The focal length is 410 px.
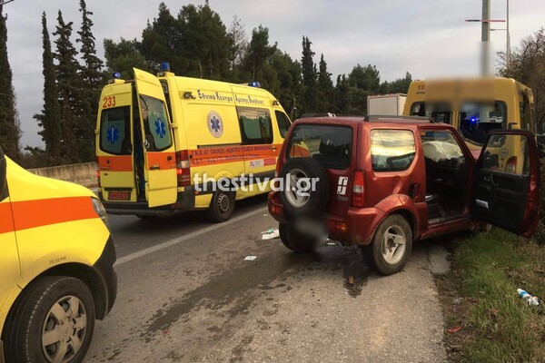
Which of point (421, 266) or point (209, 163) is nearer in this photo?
point (421, 266)

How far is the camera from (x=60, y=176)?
13648mm

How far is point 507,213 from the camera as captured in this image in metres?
4.50

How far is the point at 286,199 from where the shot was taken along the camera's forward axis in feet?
15.3

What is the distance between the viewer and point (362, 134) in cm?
430

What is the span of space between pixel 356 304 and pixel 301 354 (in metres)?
1.01

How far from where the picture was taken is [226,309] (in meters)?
3.83

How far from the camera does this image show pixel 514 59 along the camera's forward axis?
1789cm

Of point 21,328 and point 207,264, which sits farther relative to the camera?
point 207,264

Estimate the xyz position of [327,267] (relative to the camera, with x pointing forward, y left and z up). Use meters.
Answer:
(4.85, -0.65, -1.01)

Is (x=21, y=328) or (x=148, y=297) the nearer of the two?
(x=21, y=328)

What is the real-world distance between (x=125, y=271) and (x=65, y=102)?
20.9 m

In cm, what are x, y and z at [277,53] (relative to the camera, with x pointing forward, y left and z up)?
(4031, -49, 1250)

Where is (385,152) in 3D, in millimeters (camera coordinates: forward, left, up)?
(4438, -1220, 318)

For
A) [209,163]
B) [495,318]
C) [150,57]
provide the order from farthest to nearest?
[150,57] > [209,163] > [495,318]

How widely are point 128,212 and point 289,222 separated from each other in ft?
10.1

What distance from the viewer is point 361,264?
4922mm

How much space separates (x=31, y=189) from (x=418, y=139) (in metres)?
3.88

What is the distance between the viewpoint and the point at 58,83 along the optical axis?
22.2 m

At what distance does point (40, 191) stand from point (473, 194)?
15.2 feet

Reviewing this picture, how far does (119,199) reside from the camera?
266 inches

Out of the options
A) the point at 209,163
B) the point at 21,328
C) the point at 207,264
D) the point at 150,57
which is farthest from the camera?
the point at 150,57

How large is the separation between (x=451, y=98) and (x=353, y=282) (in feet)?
16.1
